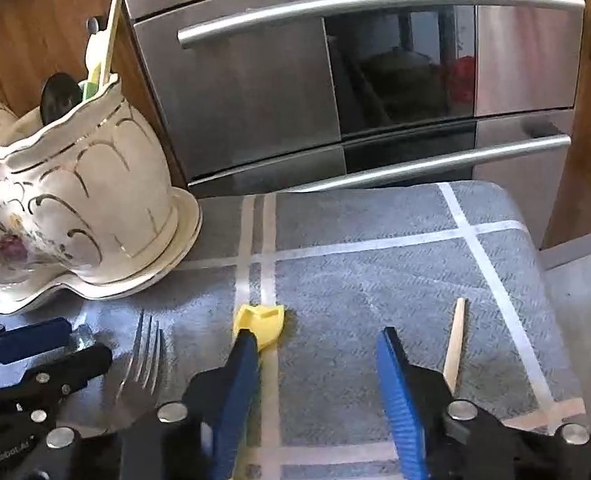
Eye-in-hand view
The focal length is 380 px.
Operator: Tell me how far into the scene the spot at pixel 212,226 sits, measured from the camera.
Robot: Maybe 25.7 cm.
Operator: From the camera, how far is the spot at pixel 173,325?
Robot: Around 20.1 cm.
Operator: From the camera's point of view, is the spot at pixel 144,18 more than 60 cm away? Return a boolean.
Robot: False
Operator: Checking: how far is the spot at pixel 166,374 from the spot at pixel 144,18?
Robot: 35.8 cm
Operator: Need depth of the spot at pixel 166,374 from the camera.
Robot: Maybe 17.8 cm.
Operator: What's the depth to the spot at pixel 317,475?
Robot: The camera is 13.0 cm from the spot at pixel 317,475.
